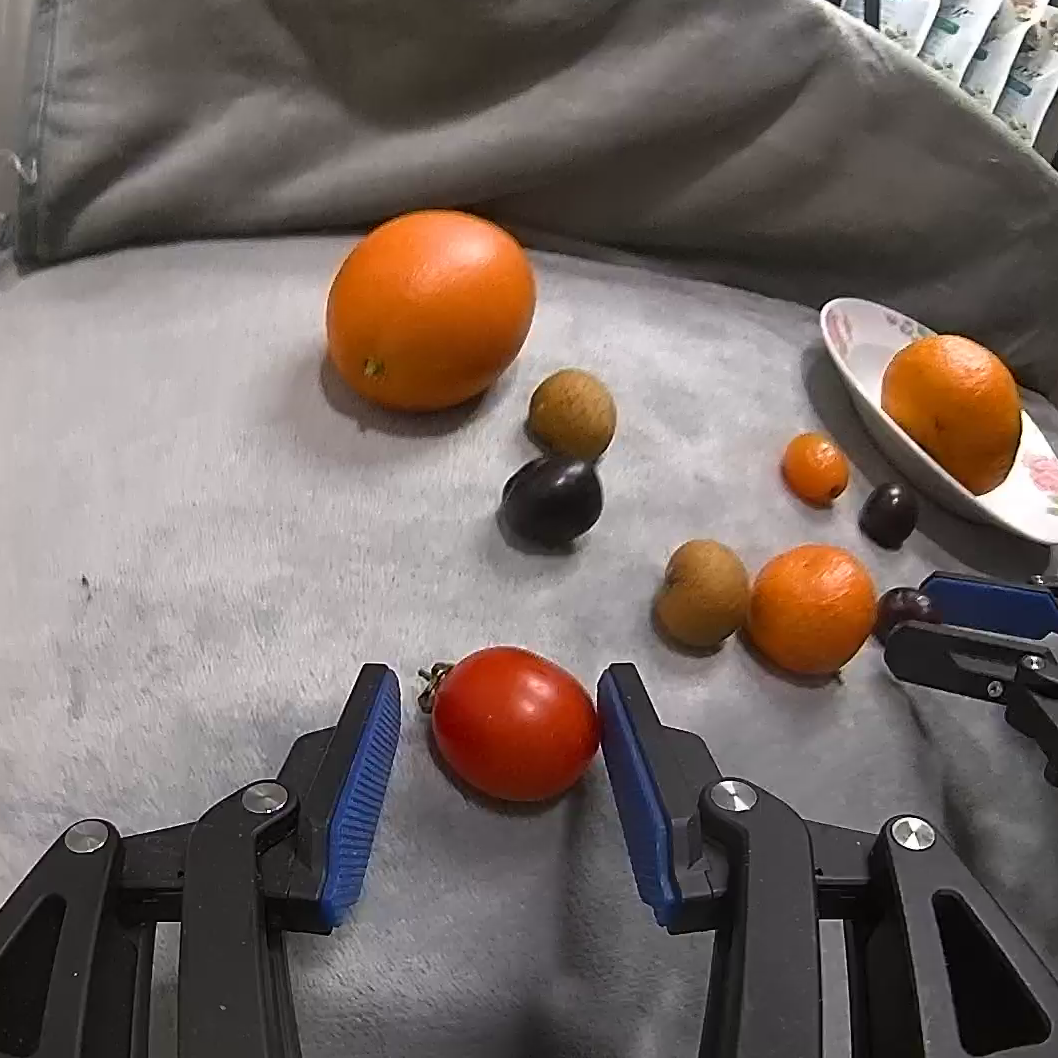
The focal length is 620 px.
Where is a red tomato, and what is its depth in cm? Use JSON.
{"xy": [513, 722], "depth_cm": 10.8}
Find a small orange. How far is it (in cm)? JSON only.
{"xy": [813, 605], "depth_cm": 14.4}
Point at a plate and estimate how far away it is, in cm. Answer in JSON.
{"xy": [863, 334], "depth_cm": 29.2}
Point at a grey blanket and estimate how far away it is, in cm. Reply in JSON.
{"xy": [102, 546], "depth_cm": 13.7}
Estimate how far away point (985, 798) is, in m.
0.133
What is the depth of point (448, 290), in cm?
16.8
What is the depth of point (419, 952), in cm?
9.5
